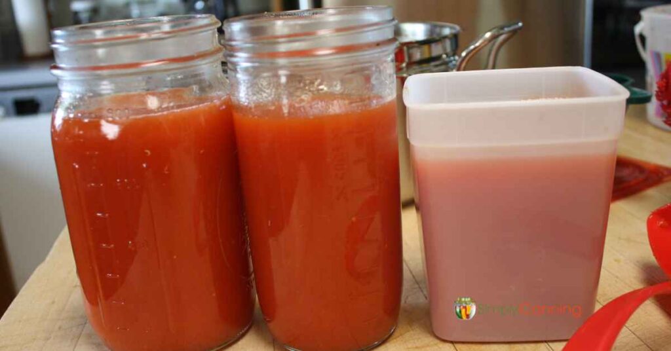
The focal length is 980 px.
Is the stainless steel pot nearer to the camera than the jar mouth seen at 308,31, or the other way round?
The jar mouth is in front.
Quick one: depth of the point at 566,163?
Estimated at 19.5 in.
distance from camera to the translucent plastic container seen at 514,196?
It's 19.7 in away.
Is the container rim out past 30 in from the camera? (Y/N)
N
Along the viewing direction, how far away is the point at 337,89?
Estimated at 19.4 in.
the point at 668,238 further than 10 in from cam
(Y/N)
Y
